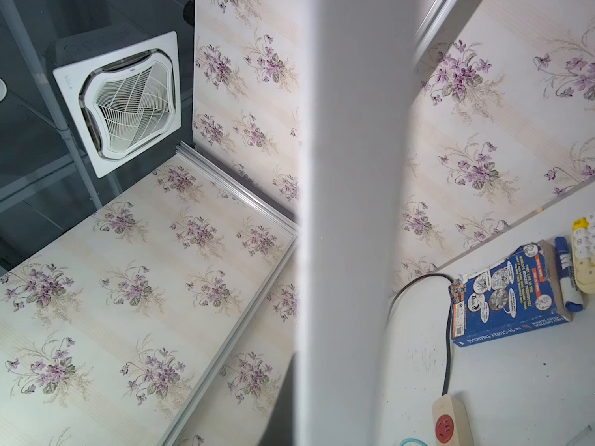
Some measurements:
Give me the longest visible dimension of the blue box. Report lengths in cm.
18.9 centimetres
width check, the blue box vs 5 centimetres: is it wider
yep
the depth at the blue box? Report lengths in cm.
44.9 centimetres
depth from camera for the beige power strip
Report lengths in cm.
40.9 centimetres
